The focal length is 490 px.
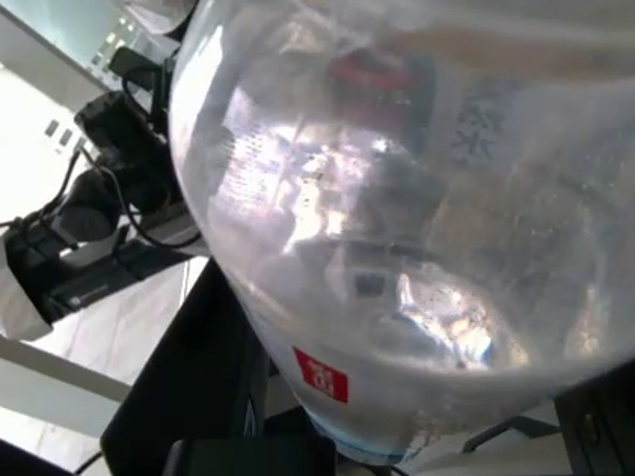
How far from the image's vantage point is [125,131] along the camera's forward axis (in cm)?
51.9

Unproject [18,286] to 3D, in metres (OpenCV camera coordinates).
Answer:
(-0.336, 0.055, 0.578)

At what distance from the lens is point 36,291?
0.59 meters

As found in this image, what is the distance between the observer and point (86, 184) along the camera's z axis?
1.814ft

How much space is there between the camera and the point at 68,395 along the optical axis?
154.2cm

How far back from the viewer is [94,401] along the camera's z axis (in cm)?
155.3

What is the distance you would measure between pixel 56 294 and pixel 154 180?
0.19m

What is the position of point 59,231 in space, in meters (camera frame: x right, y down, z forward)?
(-0.287, -0.008, 0.569)

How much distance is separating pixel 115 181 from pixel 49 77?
3832 mm

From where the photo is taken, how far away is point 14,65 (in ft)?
11.93

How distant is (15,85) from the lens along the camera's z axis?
3.56 m

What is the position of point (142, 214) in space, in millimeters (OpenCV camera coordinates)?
(-195, -27, 568)

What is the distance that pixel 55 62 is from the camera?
3715 mm

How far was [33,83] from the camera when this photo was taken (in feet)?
12.20
